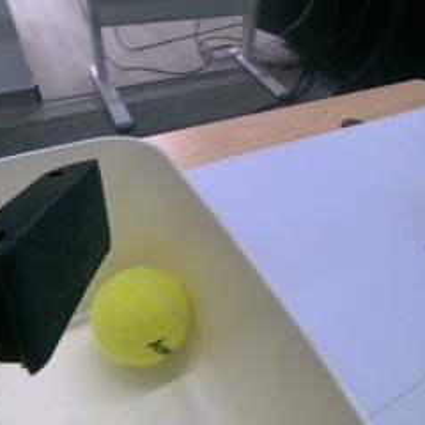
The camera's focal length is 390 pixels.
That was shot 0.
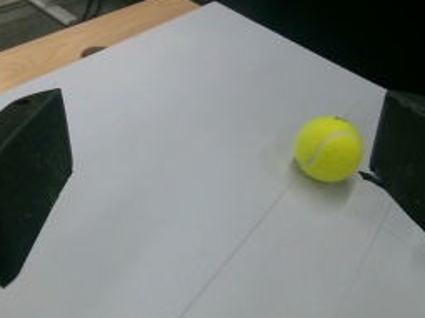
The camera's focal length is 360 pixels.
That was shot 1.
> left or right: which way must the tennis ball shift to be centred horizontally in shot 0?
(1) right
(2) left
1
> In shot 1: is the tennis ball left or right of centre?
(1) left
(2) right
2
